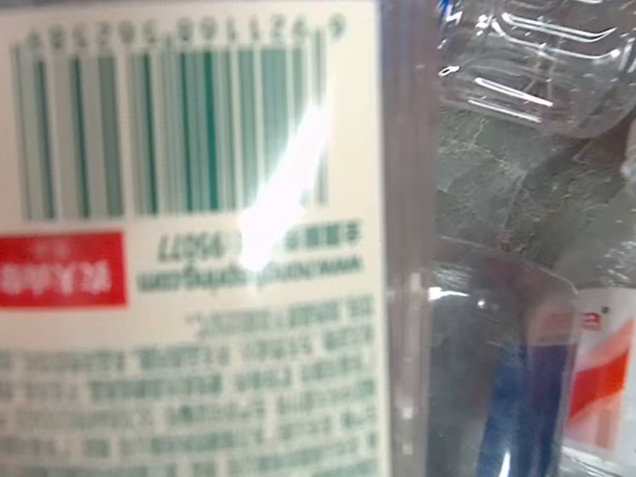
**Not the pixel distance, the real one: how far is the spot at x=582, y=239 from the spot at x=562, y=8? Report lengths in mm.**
90 mm

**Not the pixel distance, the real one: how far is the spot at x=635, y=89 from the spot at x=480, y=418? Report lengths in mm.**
124 mm

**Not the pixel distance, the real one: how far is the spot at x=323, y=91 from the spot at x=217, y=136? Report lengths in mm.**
10 mm

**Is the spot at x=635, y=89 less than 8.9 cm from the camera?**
No

